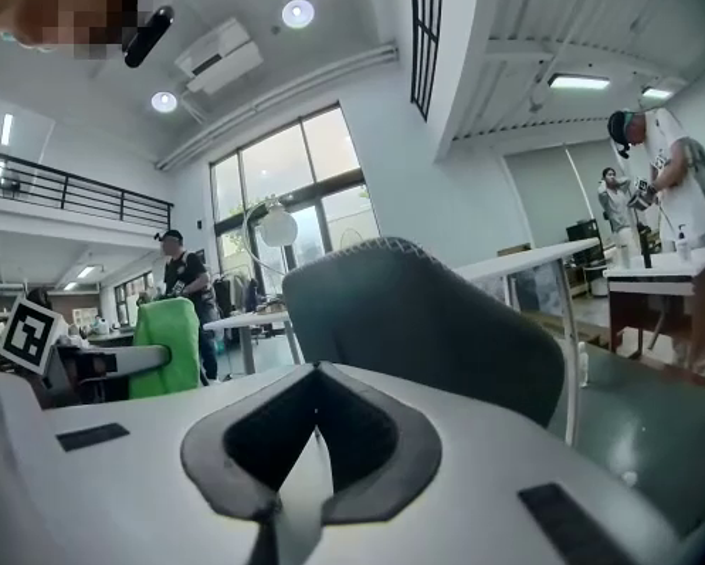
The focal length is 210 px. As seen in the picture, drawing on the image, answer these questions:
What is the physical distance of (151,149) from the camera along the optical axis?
3.30 metres

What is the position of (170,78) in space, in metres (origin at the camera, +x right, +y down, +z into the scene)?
(-3.702, -4.317, 2.337)

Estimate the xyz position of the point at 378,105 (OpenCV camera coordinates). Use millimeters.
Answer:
(610, -3330, 3354)

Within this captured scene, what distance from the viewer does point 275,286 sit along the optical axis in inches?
160.25

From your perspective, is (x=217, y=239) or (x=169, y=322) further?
(x=217, y=239)

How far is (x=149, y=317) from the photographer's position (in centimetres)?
19.1

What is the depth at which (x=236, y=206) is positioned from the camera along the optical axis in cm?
420.5

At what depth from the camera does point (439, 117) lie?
232.5cm

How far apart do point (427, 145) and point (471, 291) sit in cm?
398.0

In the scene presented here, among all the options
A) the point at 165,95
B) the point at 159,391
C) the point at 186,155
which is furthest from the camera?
the point at 186,155

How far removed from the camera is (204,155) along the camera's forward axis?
3.93 m

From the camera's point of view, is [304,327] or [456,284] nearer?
[456,284]

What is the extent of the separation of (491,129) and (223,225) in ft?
18.65

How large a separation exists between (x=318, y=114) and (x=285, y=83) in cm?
97.2

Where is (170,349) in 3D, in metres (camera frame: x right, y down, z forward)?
(-0.210, 0.087, 0.197)

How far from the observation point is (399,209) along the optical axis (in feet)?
11.29

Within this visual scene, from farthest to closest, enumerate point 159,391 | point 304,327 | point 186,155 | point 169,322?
point 186,155 → point 304,327 → point 169,322 → point 159,391

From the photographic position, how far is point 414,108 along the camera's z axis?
10.531ft

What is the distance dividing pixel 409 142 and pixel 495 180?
5.242 ft

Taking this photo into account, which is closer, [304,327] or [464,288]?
[464,288]

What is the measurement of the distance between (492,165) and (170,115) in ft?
23.39

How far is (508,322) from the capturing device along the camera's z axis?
17.5 cm

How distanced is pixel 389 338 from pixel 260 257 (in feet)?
14.39
